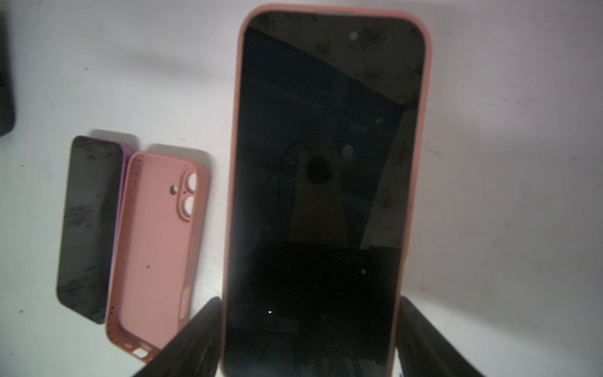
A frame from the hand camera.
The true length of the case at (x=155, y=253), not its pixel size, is 156 mm.
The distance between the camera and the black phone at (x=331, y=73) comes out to 83 mm.
